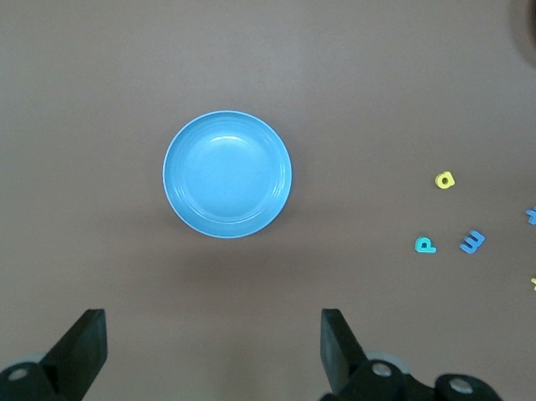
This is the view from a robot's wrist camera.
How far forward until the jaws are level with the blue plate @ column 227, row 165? roughly 0.416 metres
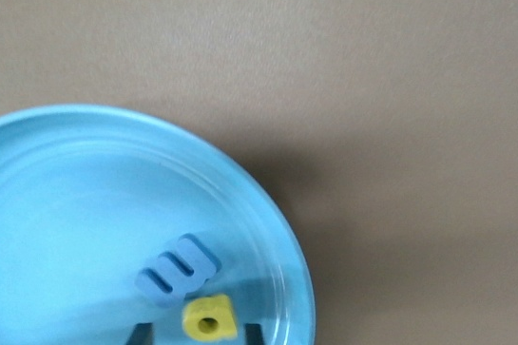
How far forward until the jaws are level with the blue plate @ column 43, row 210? roughly 0.015 metres
